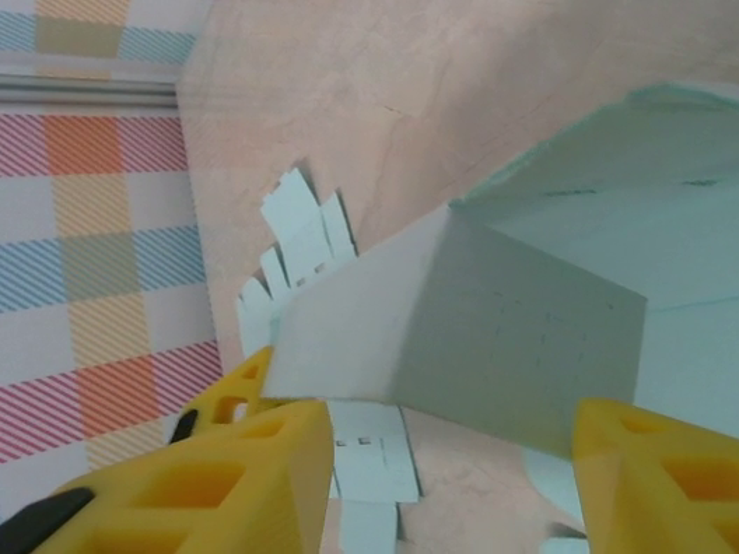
How far does the hand need to go straight ahead to be even with the sheet located at (301, 234), in meters? -> Something like 0.366 meters.
Which way should I jog the tool to line it up with the sheet located at (301, 234), left or right? -> Hmm, left.
